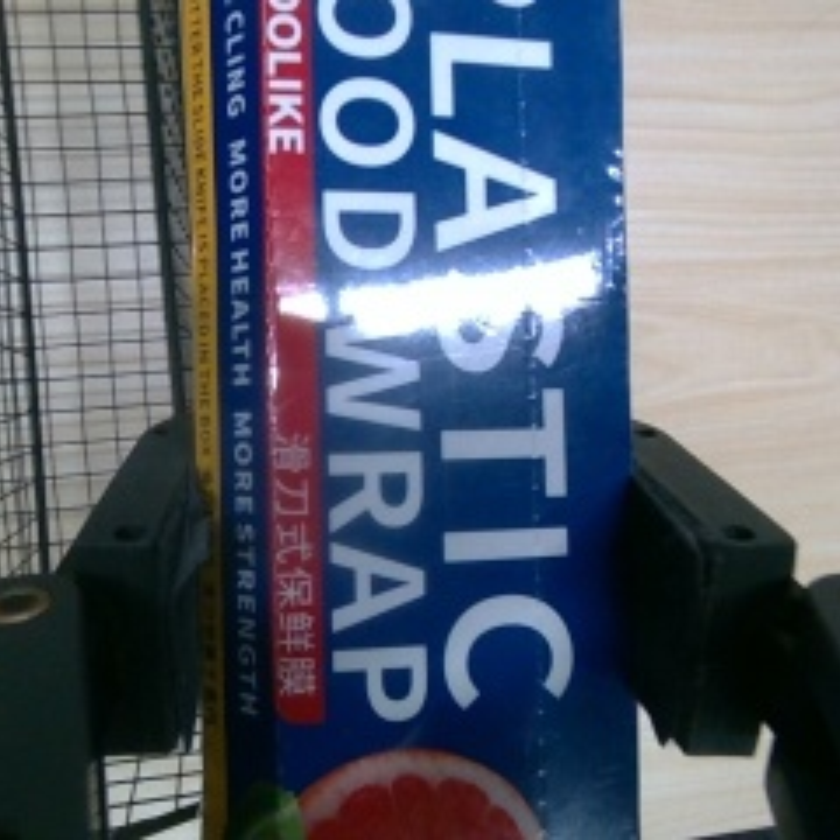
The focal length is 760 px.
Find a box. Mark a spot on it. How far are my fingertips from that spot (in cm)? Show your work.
Where the fingertips would meet: pixel (387, 470), depth ≈ 11.4 cm
Box: pixel (411, 411), depth ≈ 7.9 cm
Ahead = object depth − fingertip depth = 7.9 − 11.4 = -3.5 cm
Right of the fingertips ≈ 0.0 cm
Down from the fingertips ≈ -0.8 cm
Straight-line distance = √(ahead² + right² + down²) = √((-3.5)² + 0.0² + (-0.8)²) = 3.6 cm
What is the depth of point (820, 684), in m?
0.062
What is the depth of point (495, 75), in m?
0.083
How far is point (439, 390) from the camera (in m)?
0.080
